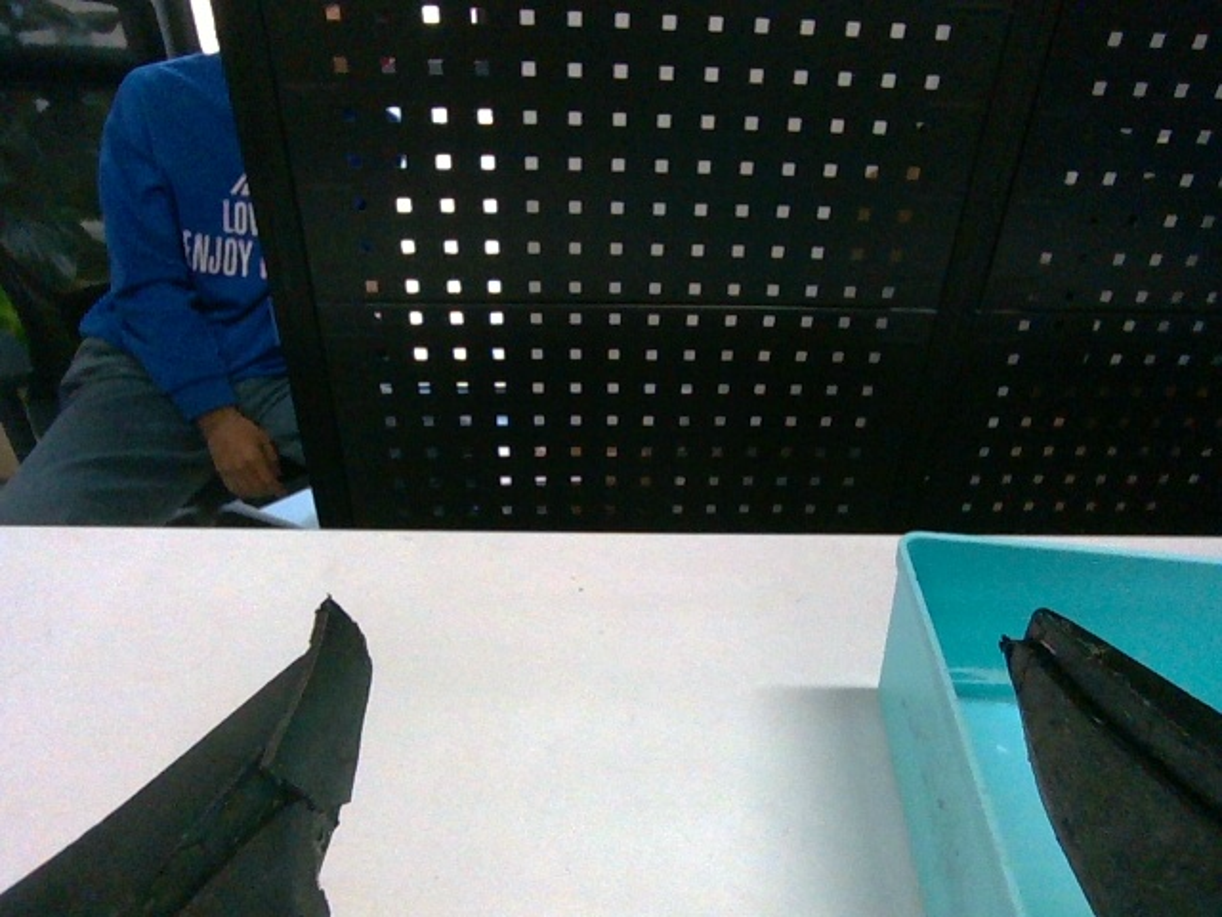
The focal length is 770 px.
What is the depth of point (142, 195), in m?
1.01
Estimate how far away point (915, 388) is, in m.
0.78
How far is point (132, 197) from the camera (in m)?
1.01
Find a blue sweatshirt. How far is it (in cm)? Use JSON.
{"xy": [184, 306], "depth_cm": 108.8}
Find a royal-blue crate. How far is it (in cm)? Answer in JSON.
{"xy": [948, 717], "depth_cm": 29.2}
